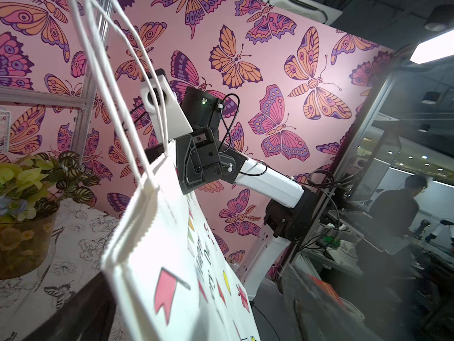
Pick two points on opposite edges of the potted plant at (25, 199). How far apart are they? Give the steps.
Physical size ≈ 28.0 cm
Opposite edges: (19, 159), (37, 266)
Size in the image = √((37 - 19)² + (266 - 159)²) = 109 px
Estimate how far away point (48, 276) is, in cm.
52.5
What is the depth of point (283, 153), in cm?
73.2
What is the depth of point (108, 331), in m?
0.08
